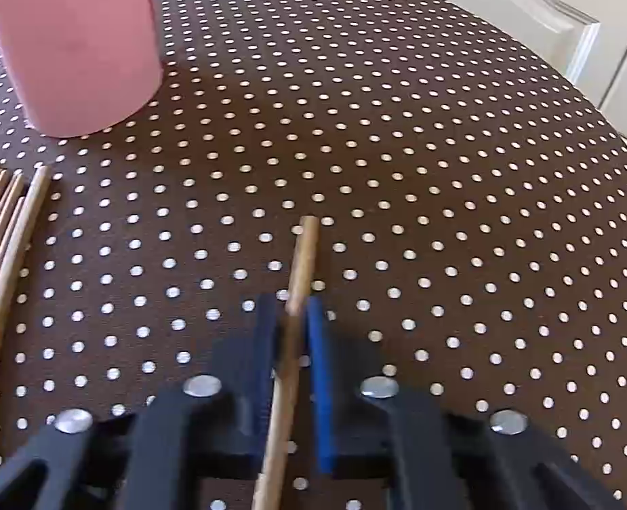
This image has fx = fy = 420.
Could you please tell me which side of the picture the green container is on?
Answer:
The container is pink, and it's on the left.
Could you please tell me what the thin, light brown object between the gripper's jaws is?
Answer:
A wooden stick
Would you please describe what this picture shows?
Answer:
A robot gripper has a thin wooden stick between its jaws above a dark brown surface with white dots, with a pink container and more sticks off to the left.
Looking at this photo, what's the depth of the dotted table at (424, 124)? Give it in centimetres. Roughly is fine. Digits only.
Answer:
19
